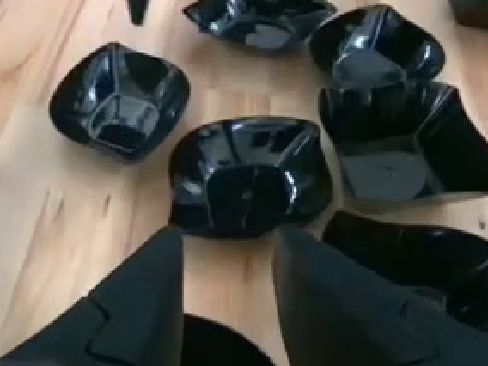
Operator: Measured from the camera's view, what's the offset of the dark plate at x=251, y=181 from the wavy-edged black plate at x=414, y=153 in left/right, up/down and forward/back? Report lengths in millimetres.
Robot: left 104, down 16, back 27
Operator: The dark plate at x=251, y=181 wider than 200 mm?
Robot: no
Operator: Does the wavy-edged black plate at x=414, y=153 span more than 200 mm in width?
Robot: no
